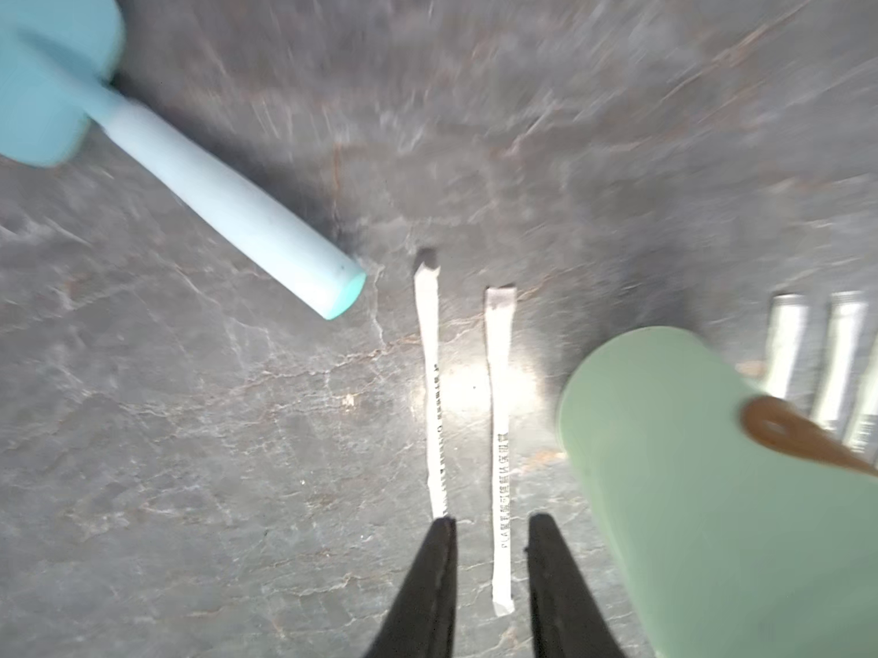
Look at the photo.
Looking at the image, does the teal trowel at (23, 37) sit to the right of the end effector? Nope.
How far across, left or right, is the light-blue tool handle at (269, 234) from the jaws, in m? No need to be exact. 0.08 meters to the left.
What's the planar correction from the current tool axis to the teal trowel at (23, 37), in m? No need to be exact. 0.16 meters to the left; 0.11 meters up.
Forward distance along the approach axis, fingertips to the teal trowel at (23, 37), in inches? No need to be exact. 4 inches.
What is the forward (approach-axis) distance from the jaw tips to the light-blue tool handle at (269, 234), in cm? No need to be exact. 9 centimeters.
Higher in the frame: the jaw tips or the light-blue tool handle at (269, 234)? The light-blue tool handle at (269, 234).
